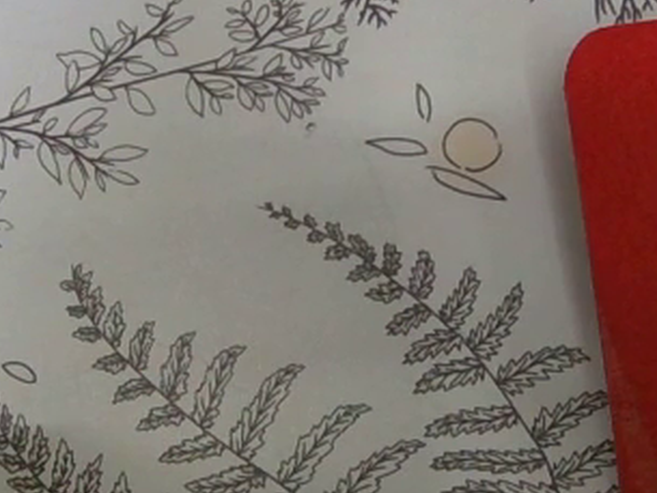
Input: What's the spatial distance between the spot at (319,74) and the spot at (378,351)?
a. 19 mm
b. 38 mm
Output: b
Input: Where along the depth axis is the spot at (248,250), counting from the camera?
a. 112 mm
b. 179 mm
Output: a
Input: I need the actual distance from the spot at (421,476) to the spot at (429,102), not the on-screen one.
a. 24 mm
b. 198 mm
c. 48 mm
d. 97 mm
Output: c
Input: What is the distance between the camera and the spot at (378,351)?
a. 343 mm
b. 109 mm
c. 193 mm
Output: b
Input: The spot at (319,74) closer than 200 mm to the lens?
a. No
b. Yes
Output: b
